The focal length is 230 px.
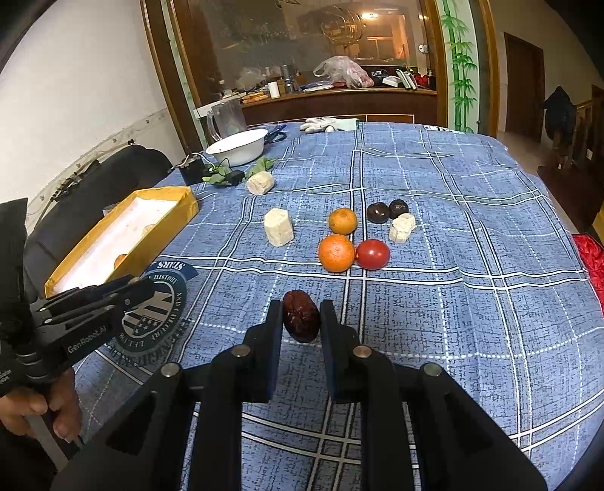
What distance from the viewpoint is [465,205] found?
25.8 centimetres

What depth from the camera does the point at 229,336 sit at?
0.617 feet

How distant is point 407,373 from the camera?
0.212 feet

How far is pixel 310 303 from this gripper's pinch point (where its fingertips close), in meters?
0.012

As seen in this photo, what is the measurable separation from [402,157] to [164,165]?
4.354ft

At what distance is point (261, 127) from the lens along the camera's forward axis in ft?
2.299

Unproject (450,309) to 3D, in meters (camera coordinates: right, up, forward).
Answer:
(0.130, -0.051, 0.163)

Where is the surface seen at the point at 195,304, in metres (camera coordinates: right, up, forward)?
(-0.109, -0.058, 0.224)

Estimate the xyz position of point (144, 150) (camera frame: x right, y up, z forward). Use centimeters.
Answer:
(-89.9, 57.2, 104.4)

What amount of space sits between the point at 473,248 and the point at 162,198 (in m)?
0.525

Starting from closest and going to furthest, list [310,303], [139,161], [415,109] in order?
[310,303]
[415,109]
[139,161]

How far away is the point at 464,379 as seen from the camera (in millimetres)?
118

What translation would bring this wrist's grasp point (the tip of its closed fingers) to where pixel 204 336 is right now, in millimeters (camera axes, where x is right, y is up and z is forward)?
(-88, -44, 64)

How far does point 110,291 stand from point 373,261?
24.4cm

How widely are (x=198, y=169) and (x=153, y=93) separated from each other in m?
1.417

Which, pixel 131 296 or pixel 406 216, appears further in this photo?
pixel 406 216

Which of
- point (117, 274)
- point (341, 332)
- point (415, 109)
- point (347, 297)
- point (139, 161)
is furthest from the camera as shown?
point (139, 161)

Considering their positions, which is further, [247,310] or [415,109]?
[415,109]

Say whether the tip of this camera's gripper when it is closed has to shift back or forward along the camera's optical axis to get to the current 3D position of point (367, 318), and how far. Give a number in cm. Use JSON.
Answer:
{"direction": "forward", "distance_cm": 4.9}

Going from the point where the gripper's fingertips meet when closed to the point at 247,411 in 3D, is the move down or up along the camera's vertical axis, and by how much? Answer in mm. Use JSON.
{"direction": "down", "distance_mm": 82}

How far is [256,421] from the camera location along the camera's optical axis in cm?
13.1

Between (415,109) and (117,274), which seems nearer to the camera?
(117,274)

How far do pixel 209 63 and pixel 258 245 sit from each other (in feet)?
4.566

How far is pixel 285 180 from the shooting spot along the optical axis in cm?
38.3

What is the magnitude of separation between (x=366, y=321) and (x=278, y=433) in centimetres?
11.0

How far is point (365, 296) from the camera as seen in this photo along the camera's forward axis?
0.195 m

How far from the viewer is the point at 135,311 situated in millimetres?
229
